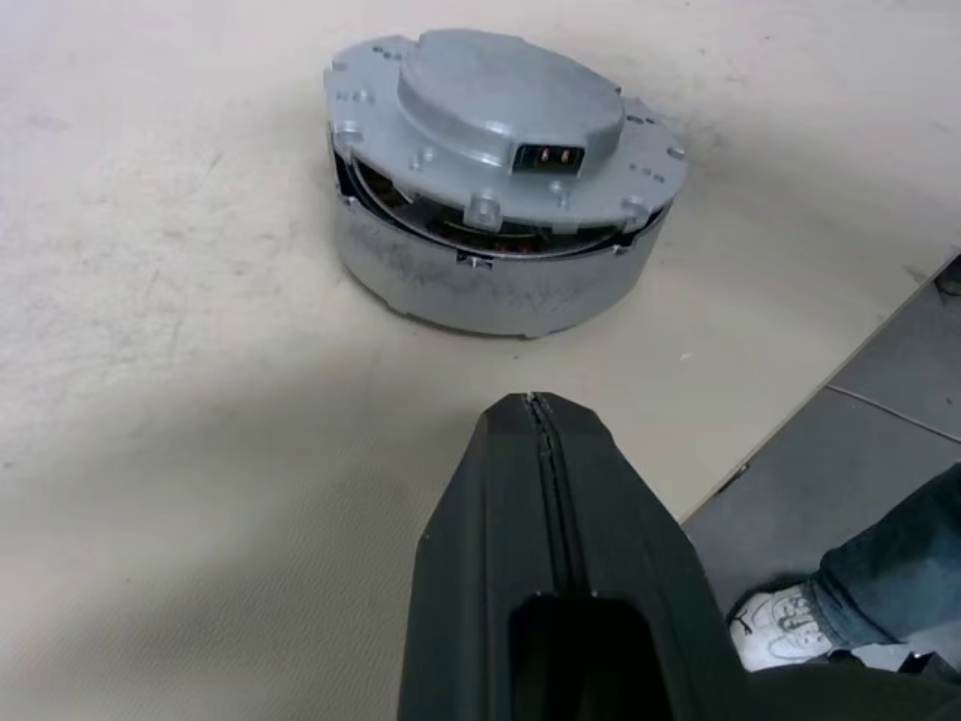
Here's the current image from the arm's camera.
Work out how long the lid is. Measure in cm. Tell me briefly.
It's 9.0cm long.
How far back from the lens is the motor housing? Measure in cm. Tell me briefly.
It's 13.9cm away.
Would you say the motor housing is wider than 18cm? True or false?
false
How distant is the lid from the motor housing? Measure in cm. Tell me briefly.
About 4.0cm apart.
